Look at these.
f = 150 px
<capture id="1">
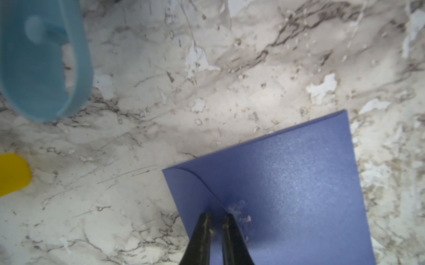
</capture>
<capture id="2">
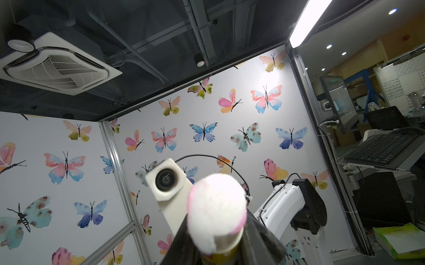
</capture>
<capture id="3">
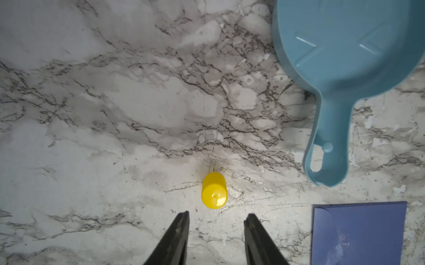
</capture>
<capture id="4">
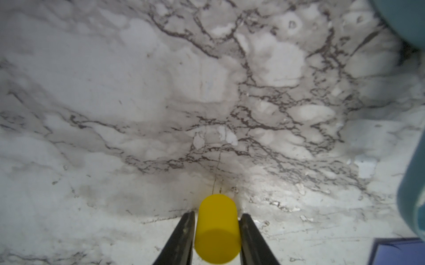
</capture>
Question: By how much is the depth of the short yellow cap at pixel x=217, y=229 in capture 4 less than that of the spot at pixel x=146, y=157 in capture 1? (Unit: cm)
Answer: 2

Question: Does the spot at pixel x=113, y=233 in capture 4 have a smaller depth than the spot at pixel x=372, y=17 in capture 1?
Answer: no

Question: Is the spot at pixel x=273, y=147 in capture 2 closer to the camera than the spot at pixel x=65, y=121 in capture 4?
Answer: no

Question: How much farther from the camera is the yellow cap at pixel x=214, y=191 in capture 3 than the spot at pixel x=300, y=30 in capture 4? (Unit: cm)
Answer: 6

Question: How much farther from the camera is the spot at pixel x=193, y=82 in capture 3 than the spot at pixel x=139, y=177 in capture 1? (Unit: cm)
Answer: 5

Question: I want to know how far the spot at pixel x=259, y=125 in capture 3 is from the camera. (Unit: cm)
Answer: 16

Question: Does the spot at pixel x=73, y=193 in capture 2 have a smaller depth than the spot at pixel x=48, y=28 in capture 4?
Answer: no

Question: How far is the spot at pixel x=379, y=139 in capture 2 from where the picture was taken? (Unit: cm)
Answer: 71

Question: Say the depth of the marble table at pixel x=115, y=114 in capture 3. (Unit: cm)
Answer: 16

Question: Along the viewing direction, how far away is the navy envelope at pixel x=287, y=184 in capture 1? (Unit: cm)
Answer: 9

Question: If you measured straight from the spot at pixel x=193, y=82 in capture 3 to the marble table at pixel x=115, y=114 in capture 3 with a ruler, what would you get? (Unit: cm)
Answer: 9

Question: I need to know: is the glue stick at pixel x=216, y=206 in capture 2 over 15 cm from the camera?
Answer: no

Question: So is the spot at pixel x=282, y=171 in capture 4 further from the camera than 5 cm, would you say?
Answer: yes

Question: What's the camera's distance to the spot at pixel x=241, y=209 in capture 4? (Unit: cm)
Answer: 10

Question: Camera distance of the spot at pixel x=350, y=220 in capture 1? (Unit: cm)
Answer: 9

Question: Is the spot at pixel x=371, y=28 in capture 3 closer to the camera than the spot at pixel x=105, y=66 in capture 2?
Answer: yes

